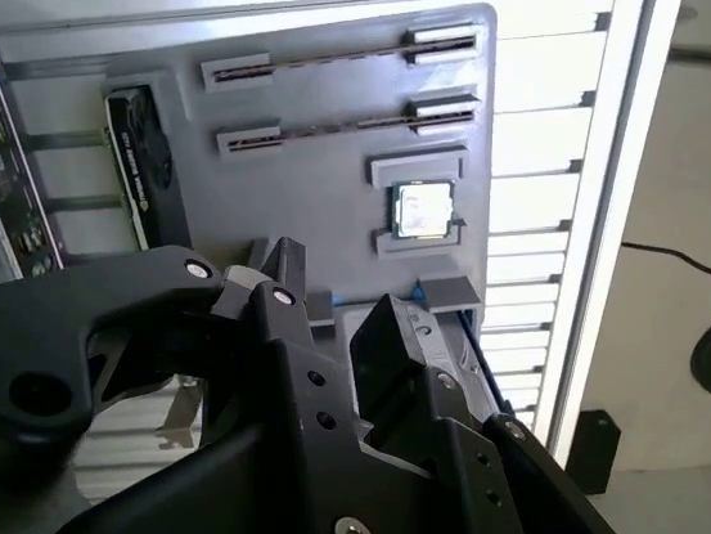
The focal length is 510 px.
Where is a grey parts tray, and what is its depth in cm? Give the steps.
Position in the image: (298, 129)
Endpoints: (297, 30), (335, 304)
Size in the image = sqrt((335 - 297)**2 + (304 - 30)**2) = 277 px
Real size ~ 17.0 cm
Depth = focal length * real size / size in the image = 510 * 17.0 / 277 = 31.3 cm
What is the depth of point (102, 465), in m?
0.443
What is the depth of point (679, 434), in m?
1.480
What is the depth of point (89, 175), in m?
0.316
